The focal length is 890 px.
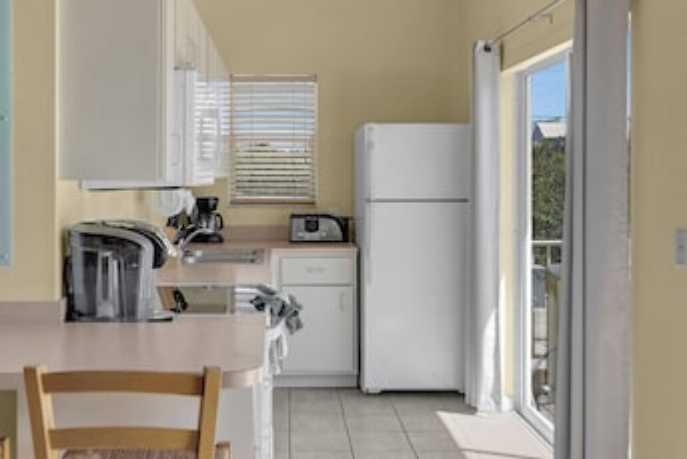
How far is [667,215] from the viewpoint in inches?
115

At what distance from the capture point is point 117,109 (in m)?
2.55

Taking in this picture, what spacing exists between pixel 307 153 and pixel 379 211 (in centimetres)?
92

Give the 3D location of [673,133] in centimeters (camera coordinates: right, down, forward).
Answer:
(103, -30, 284)

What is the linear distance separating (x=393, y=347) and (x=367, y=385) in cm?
28

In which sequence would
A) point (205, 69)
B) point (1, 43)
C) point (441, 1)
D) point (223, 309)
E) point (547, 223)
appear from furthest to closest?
1. point (441, 1)
2. point (547, 223)
3. point (205, 69)
4. point (223, 309)
5. point (1, 43)

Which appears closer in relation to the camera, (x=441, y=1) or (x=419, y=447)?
(x=419, y=447)

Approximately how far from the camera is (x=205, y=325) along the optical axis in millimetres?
2623

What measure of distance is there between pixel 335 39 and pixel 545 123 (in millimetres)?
1863

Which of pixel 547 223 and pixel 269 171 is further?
pixel 269 171

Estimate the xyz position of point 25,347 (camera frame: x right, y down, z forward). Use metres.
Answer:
(-0.81, 0.30, 2.22)

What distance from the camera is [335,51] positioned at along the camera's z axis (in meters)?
5.97

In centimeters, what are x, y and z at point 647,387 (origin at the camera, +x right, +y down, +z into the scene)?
(102, 53, 311)

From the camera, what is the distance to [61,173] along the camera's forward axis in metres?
2.55

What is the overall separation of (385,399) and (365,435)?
73 centimetres

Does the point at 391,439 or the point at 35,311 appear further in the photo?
the point at 391,439

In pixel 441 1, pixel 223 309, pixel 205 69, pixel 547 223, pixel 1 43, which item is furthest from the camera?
pixel 441 1

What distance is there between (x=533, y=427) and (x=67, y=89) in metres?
3.24

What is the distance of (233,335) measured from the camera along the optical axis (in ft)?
8.07

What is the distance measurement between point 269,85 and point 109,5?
136 inches

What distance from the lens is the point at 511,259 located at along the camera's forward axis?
5206mm

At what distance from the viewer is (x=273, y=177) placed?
6010mm

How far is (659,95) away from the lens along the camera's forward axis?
2.94m
